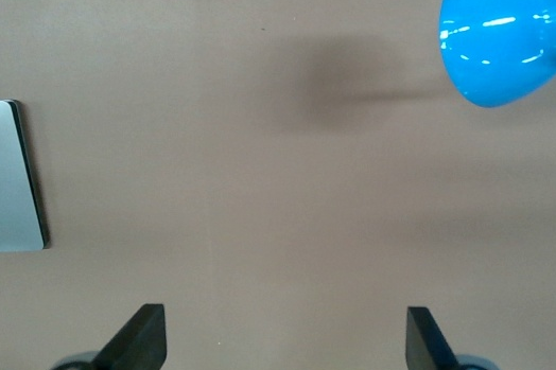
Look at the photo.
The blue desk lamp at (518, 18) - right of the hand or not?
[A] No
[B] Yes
B
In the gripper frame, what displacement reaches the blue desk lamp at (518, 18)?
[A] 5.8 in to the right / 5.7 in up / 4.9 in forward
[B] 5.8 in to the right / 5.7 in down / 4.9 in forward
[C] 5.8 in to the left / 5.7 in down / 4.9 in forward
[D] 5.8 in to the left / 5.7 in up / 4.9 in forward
A
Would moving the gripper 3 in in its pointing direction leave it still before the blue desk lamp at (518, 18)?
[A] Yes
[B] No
A
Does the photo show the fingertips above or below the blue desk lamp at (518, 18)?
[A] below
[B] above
A
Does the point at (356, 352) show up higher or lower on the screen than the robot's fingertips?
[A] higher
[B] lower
B
